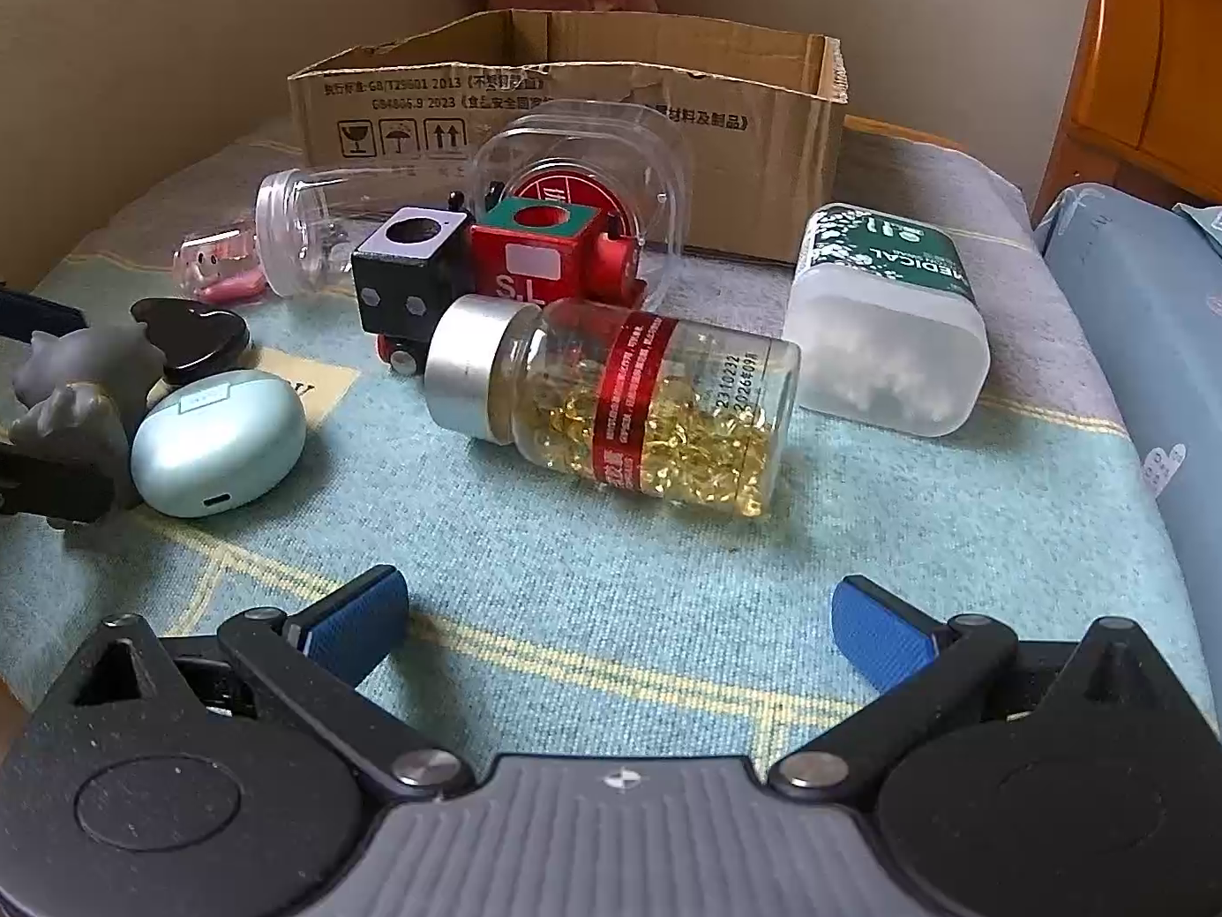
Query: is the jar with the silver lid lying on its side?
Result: Yes, it's lying on its side on the cloth.
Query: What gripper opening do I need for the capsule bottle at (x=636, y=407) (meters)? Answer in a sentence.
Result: It measures about 0.042 m.
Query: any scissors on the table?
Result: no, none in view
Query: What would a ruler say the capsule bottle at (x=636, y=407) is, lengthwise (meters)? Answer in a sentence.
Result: I'd say 0.090 m.
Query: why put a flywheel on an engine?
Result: It stores rotational energy and smooths out the speed between power strokes.
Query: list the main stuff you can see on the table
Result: cardboard box, toy train blocks, jar of gold capsules, clear containers, white tub with green label, mint case, grey figurine
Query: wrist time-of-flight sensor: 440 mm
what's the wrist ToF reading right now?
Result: The wrist ToF sensor reads 440 mm.
